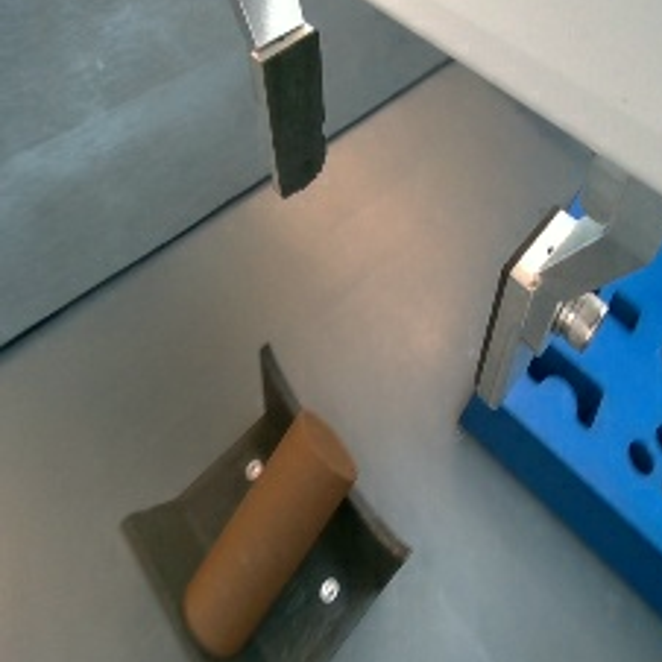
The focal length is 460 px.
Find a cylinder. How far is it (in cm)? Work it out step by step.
Pixel: (311, 470)
Endpoints: (235, 517), (301, 560)
Apparent size = √((301 − 235)² + (560 − 517)²) = 79 px
Real size ≈ 3.8 cm
Depth = focal length × real size ÷ apparent size = 460 × 3.8 ÷ 79 = 22.1 cm
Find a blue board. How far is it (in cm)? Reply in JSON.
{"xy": [640, 440], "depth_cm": 31.0}
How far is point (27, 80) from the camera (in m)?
0.308
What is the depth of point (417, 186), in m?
0.441
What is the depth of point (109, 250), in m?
0.346
